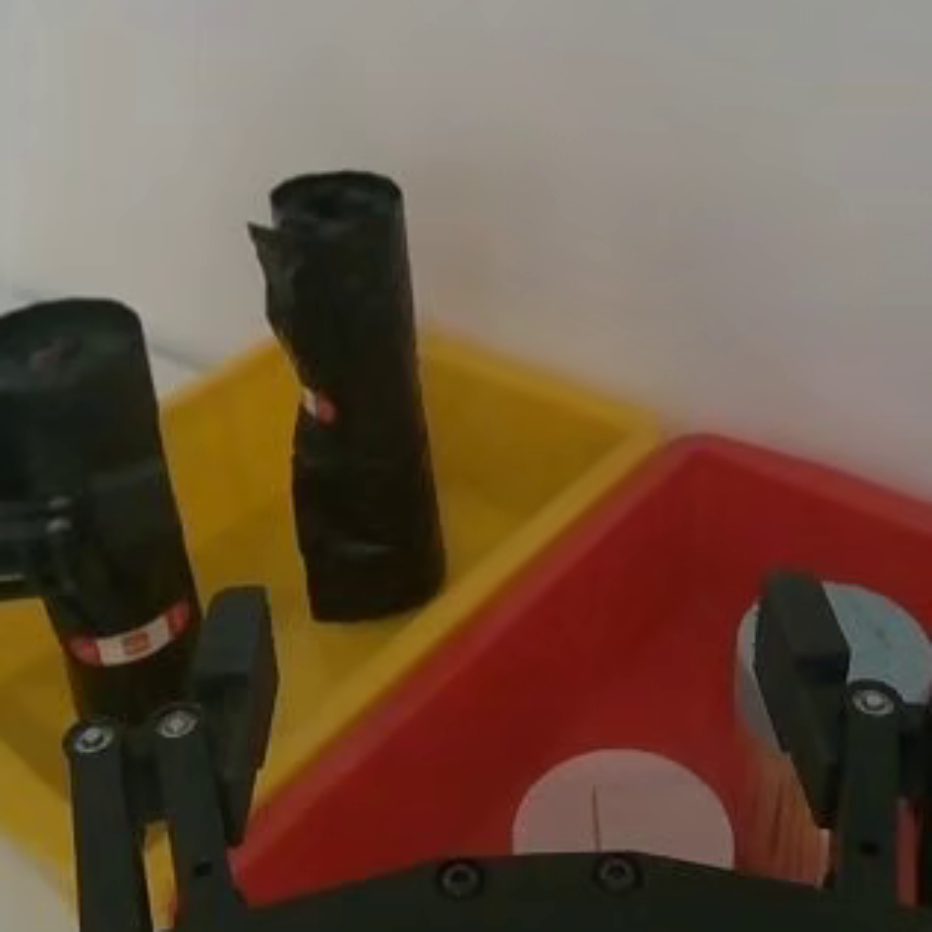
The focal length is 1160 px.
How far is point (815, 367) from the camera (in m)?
0.388
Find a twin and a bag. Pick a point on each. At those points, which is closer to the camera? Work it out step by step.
Twin: pixel (346, 405), depth ≈ 38.4 cm
Bag: pixel (81, 494), depth ≈ 29.4 cm
Depths: 29.4 < 38.4
Answer: bag
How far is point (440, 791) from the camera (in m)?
0.327
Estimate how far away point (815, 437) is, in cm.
39.9
